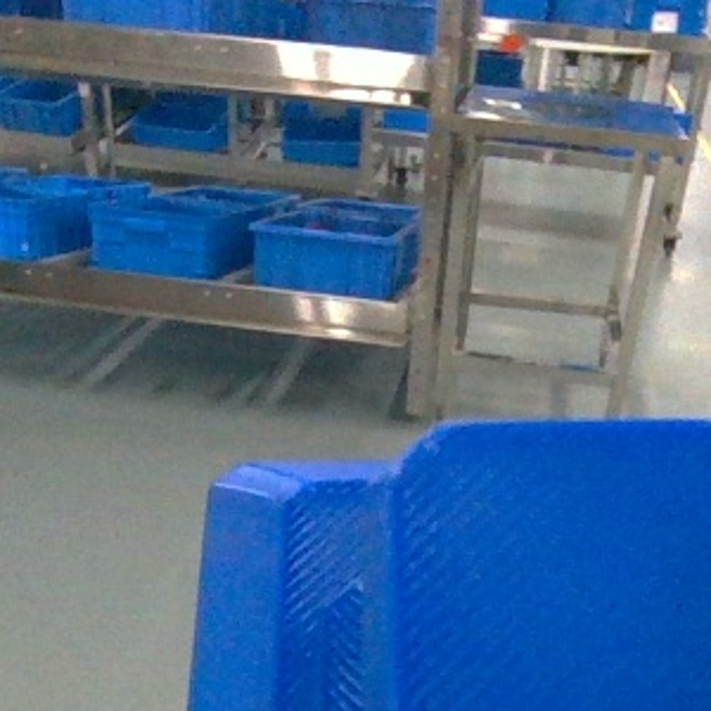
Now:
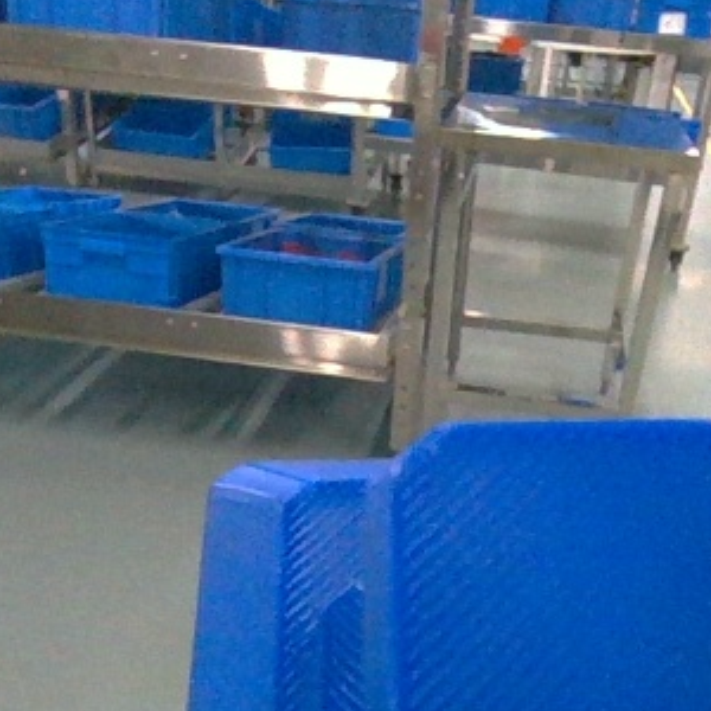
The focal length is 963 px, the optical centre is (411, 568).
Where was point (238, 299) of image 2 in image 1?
[269, 271]
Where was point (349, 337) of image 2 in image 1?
[370, 306]
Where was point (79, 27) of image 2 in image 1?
[127, 24]
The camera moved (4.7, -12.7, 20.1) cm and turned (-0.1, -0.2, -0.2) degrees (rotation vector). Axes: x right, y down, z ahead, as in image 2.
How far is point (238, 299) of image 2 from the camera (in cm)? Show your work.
Same point in image 1: (269, 271)
Lens distortion: small
Without the rotation = (269, 271) rotated by (0.1, 0.2, 0.2) degrees = (273, 269)
Disparity in x = 273 - 238 = 35 px
Pixels from centre = 273 - 411 = -138 px
Depth = (focal length * move right - pixels from centre * move ahead) / disparity = (963 * 4.7 - (-138) * 20.1) / 35 = (4526.1 - (-2773.8)) / 35 = 7299.9 / 35 = 208.6 cm
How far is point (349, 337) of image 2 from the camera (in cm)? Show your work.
Same point in image 1: (370, 306)
Lens distortion: small
Without the rotation = (370, 306) rotated by (0.1, 0.2, 0.2) degrees = (374, 304)
Disparity in y = 304 - 337 = -33 px
Pixels from centre = 304 - 568 = -264 px
Depth = (focal length * move down - pixels from centre * move ahead) / disparity = (963 * (-12.7) - (-264) * 20.1) / (-33) = (-12230.1 - (-5306.4)) / (-33) = -6923.7 / (-33) = 209.8 cm
